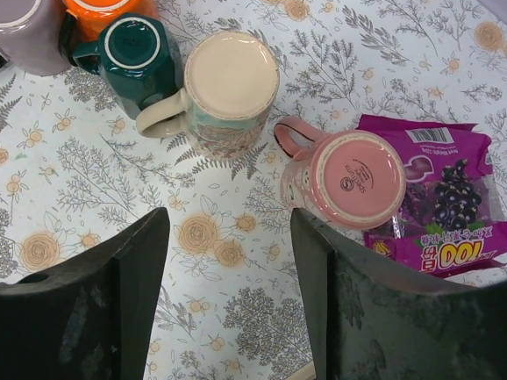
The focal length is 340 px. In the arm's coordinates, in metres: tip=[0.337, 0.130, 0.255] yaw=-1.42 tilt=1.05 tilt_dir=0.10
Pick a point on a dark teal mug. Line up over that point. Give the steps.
Dark teal mug: at (135, 55)
Going straight down, the gripper lands at: (212, 227)
Gap right in the image ≈ -0.067 m
Gap up in the image ≈ 0.142 m
Image right, in the arm's axes = (cos(yaw), sin(yaw)) = (cos(-1.42), sin(-1.42)) = (0.150, -0.989)
Image up, in the arm's axes = (-sin(yaw), cos(yaw)) = (0.989, 0.150)
Move = gap right · image right + gap up · image up = -0.067 · (0.150, -0.989) + 0.142 · (0.989, 0.150) = (0.130, 0.088) m
Goal = tip + move = (0.337, 0.130) + (0.130, 0.088) = (0.467, 0.218) m
Length of the move = √(0.130² + 0.088²) = 0.157 m
Lined up before the move (within 0.02 m)? 0.157 ≥ 0.02, so no
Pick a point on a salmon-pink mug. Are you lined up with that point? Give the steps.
Salmon-pink mug: at (346, 178)
Going straight down, the gripper lands at: (212, 227)
Gap right in the image ≈ 0.109 m
Gap up in the image ≈ 0.038 m
Image right, in the arm's axes = (cos(yaw), sin(yaw)) = (cos(-1.42), sin(-1.42)) = (0.150, -0.989)
Image up, in the arm's axes = (-sin(yaw), cos(yaw)) = (0.989, 0.150)
Move = gap right · image right + gap up · image up = 0.109 · (0.150, -0.989) + 0.038 · (0.989, 0.150) = (0.054, -0.102) m
Goal = tip + move = (0.337, 0.130) + (0.054, -0.102) = (0.391, 0.028) m
Length of the move = √(0.054² + (-0.102)²) = 0.115 m
Lined up (within 0.02 m)? 0.115 ≥ 0.02, so no
